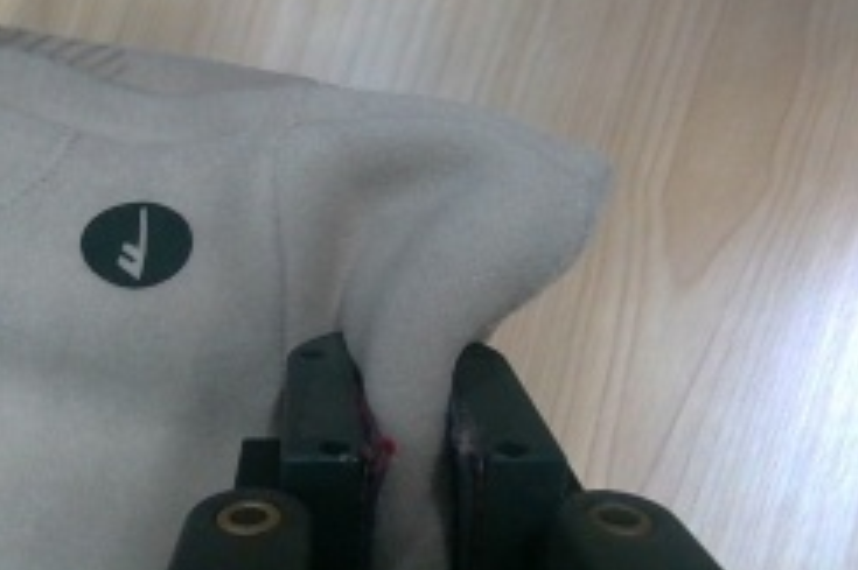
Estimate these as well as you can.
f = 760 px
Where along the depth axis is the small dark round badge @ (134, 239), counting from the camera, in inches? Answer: approximately 5 inches
